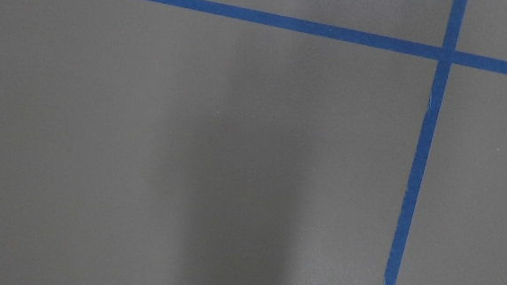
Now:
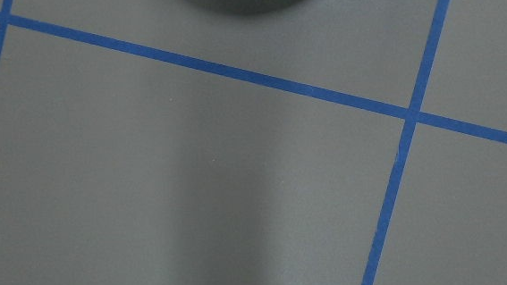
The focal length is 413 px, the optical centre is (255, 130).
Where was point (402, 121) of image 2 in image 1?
[435, 62]
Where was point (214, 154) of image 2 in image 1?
[219, 105]
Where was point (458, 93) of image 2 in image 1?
[498, 29]
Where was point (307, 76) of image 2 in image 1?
[324, 15]
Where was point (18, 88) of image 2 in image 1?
[5, 39]
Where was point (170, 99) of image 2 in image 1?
[170, 45]
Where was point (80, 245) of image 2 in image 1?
[70, 211]
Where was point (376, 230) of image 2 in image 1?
[407, 189]
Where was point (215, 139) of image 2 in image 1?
[221, 89]
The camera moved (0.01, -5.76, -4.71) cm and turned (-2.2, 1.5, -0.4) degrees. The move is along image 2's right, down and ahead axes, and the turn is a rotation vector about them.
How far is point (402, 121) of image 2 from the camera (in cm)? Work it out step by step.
Same point in image 1: (435, 62)
Lens distortion: small
With the camera's turn undone = (435, 62) rotated by (2.2, -1.5, 0.4) degrees = (424, 48)
Disparity in y = 48 − 121 = -73 px
Pixels from centre = 48 − 130 = -82 px
Depth = (focal length × move down − pixels from centre × move ahead) ÷ disparity = (413 × (-5.76) − (-82) × (-4.71)) ÷ (-73) = (-2378.88 − 386.22) ÷ (-73) = -2765.1 ÷ (-73) = 37.9 cm
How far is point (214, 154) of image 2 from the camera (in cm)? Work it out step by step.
Same point in image 1: (219, 105)
Lens distortion: small
With the camera's turn undone = (219, 105) rotated by (2.2, -1.5, 0.4) degrees = (208, 89)
Disparity in y = 89 − 154 = -65 px
Pixels from centre = 89 − 130 = -41 px
Depth = (focal length × move down − pixels from centre × move ahead) ÷ disparity = (413 × (-5.76) − (-41) × (-4.71)) ÷ (-65) = (-2378.88 − 193.11) ÷ (-65) = -2571.99 ÷ (-65) = 39.6 cm
